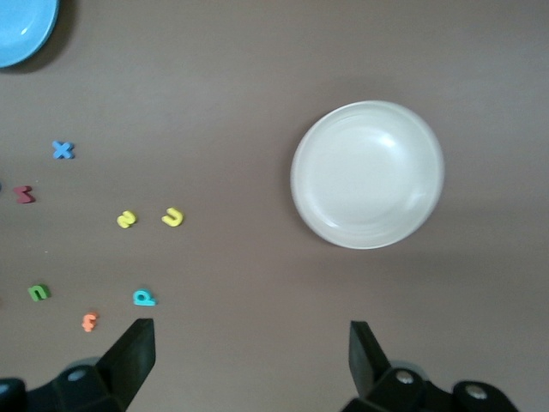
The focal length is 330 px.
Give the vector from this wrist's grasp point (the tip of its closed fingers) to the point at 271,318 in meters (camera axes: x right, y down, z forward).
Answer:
(0.003, 0.113, 0.350)

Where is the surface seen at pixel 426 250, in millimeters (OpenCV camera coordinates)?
(219, 63, 483)

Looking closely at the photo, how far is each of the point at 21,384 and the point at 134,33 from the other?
1.496 feet

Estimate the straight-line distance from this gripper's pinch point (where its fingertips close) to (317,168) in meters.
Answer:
0.323

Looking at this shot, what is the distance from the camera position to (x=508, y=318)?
49.7 centimetres

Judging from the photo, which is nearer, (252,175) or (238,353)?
(252,175)

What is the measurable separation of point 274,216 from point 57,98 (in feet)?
1.146

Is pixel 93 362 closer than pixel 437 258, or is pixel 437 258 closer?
pixel 437 258

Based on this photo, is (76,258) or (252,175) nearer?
(252,175)

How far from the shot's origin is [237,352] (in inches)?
20.77

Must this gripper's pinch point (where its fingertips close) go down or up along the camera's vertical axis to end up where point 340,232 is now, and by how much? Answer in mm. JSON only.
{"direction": "up", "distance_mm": 25}

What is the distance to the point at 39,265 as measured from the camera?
512 mm

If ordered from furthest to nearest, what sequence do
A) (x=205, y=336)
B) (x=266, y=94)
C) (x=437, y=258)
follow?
(x=205, y=336) → (x=437, y=258) → (x=266, y=94)

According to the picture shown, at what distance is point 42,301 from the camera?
524 millimetres

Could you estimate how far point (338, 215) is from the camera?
0.472 metres

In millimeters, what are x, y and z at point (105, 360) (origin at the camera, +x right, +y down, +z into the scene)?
(-60, 53, 115)

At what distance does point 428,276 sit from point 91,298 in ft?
1.707

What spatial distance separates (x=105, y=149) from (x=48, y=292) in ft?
0.820

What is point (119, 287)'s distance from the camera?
20.22 inches

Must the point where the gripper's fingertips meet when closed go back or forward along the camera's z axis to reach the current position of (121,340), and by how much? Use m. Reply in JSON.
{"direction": "back", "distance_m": 0.036}

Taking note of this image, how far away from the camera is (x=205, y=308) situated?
0.515m

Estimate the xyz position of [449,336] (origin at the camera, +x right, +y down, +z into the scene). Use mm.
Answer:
(265, 199, 507)

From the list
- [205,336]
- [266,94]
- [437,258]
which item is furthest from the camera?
[205,336]

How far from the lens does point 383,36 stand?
0.432 meters

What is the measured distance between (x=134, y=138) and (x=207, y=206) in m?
0.140

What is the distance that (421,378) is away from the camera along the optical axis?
10.5 centimetres

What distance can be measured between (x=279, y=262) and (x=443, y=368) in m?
0.311
